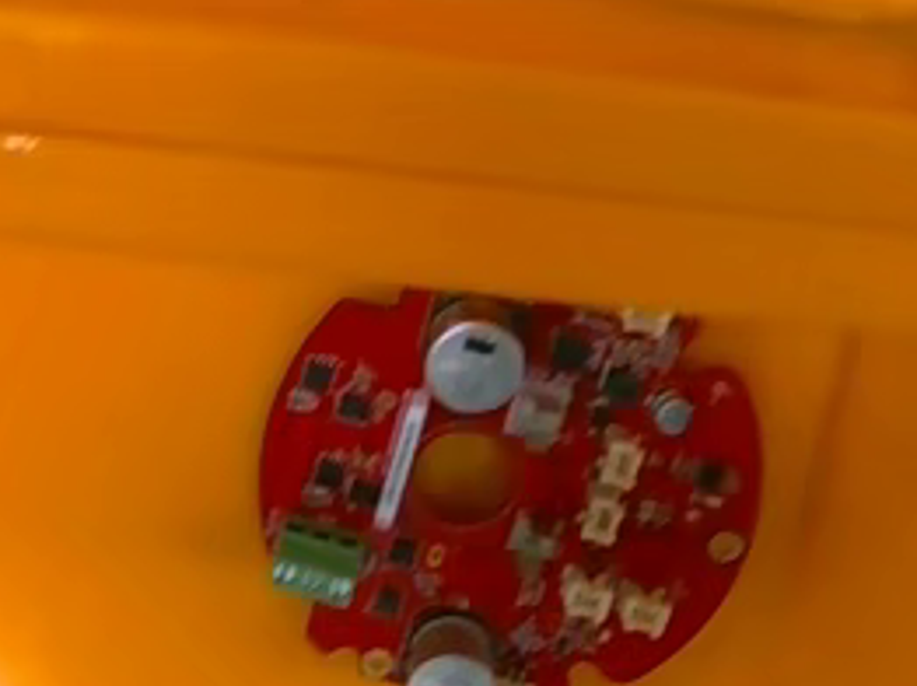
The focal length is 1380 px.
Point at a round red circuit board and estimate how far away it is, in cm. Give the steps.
Position in the image: (617, 498)
Edge pixels: (262, 486), (750, 532)
Size in pixels = sqrt((750 - 262)^2 + (532 - 486)^2) = 490 px
Physical size ≈ 9.1 cm
Distance = focal length * physical size / size in pixels = 1380 * 9.1 / 490 = 25.6 cm
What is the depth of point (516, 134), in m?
0.18
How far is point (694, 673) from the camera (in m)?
0.28
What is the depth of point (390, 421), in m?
0.25
